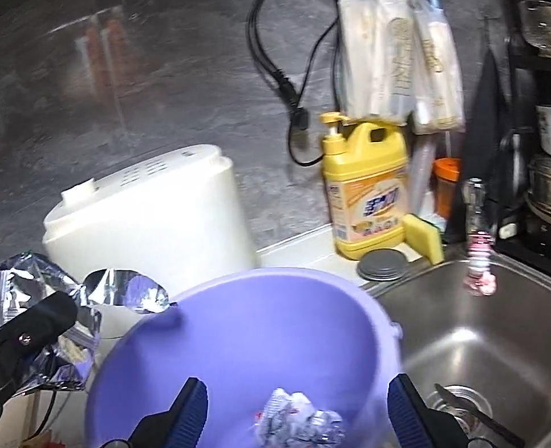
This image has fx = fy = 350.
3D dist the point at column 135, row 245 to the point at column 250, row 290 - 4.0 in
metal sink (x, y) - column 513, row 332
nearest to cam (the point at column 417, row 354|the big white machine seen at column 159, row 218) - the big white machine seen at column 159, row 218
the bucket seen at column 239, row 309 observed depth - 10.9 in
Euclidean the point at column 542, row 66–the point at column 430, row 38 - 7.6 in
